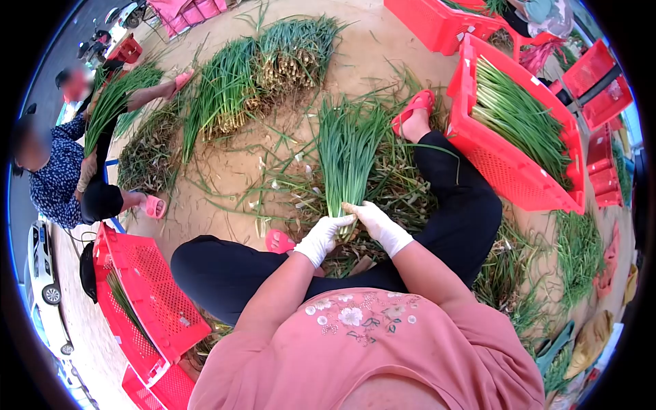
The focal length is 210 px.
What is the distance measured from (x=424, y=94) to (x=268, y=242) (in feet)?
2.464

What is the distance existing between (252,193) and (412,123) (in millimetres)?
608

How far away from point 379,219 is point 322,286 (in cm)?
17.9

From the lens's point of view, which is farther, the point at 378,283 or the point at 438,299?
the point at 378,283

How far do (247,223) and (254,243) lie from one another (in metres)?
0.076

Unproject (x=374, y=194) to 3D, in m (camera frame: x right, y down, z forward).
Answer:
(0.142, -0.030, 0.642)

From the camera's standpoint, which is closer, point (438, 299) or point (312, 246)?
point (438, 299)

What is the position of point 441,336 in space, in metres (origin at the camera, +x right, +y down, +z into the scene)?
(0.124, 0.147, 0.173)

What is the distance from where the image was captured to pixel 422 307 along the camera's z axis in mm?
228

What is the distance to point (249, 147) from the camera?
74.0 centimetres

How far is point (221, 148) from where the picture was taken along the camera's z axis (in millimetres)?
748

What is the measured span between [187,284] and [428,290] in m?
0.480

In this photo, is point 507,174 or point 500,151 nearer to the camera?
point 500,151

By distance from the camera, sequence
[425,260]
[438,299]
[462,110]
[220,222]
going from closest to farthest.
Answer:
[438,299] → [425,260] → [462,110] → [220,222]

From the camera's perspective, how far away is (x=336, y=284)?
1.345 ft

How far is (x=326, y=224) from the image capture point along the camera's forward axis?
45.7cm

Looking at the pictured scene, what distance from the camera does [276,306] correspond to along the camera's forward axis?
12.65 inches

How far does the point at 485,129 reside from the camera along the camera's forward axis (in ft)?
1.217

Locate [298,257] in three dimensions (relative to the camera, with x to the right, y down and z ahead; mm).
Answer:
(-59, 107, 401)

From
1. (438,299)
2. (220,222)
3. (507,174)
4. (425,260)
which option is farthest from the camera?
(220,222)

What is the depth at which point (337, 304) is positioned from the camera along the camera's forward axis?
0.259 metres

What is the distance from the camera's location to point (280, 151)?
0.733m

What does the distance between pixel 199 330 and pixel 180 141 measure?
838mm
